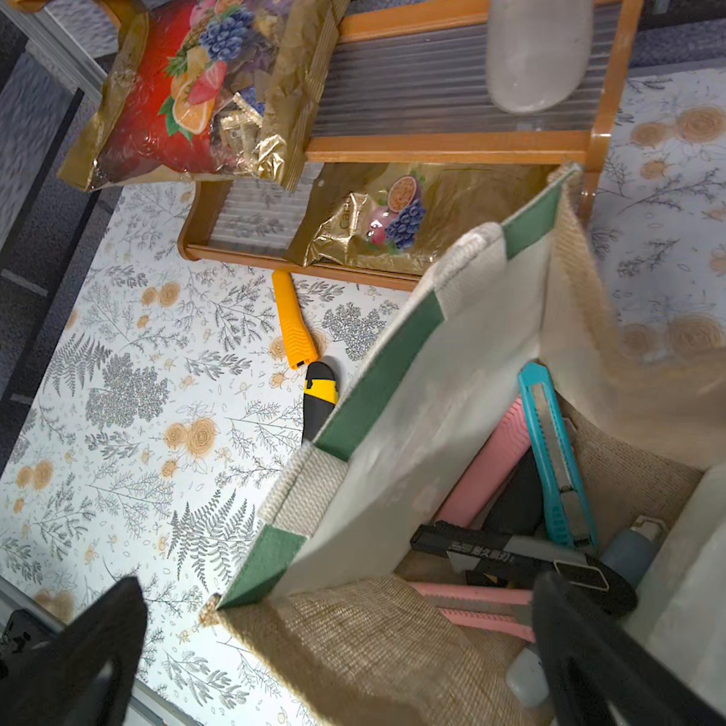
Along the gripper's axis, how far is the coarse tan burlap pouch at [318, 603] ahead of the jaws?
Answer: The coarse tan burlap pouch at [318, 603]: 83 mm.
